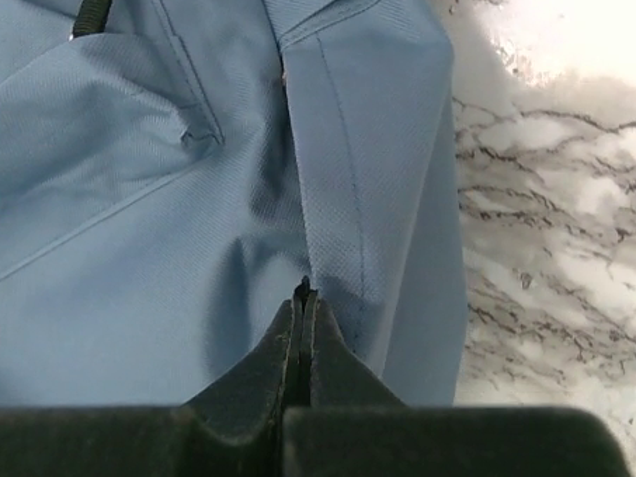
Compared to pixel x=346, y=105, how much farther from the lens is pixel x=167, y=333? Tell me briefly.
Looks like 2.8 cm.
How much distance separates the camera from pixel x=113, y=285? Tell me briefly.
Maybe 23.0 cm.
Pixel x=563, y=251 — depth? Tell me briefly.
Estimated at 22.9 cm.
Find out if pixel x=563, y=164 is farther than 50 cm from the camera
Reply YES or NO.
NO
Give the depth of pixel x=236, y=229 relative to the camera. Tell me briefly.
The camera is 20.7 cm from pixel x=236, y=229.
Could you estimate how far pixel x=49, y=7 is from the camera? Tell me briefly.
About 20.7 cm.
